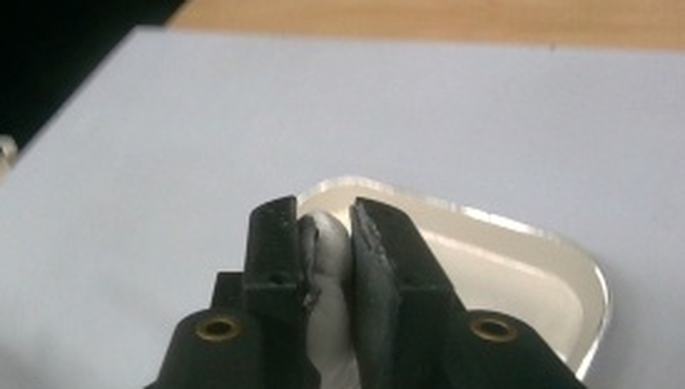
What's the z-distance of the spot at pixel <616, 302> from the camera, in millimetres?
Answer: Approx. 222 mm.
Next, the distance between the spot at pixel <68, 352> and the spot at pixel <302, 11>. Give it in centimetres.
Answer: Approx. 34 cm.
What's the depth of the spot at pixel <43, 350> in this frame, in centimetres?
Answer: Approx. 30 cm.
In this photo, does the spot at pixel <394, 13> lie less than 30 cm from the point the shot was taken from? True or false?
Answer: False.
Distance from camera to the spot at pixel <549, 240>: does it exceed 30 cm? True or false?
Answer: False.
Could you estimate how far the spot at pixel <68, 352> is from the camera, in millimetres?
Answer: Approx. 295 mm.
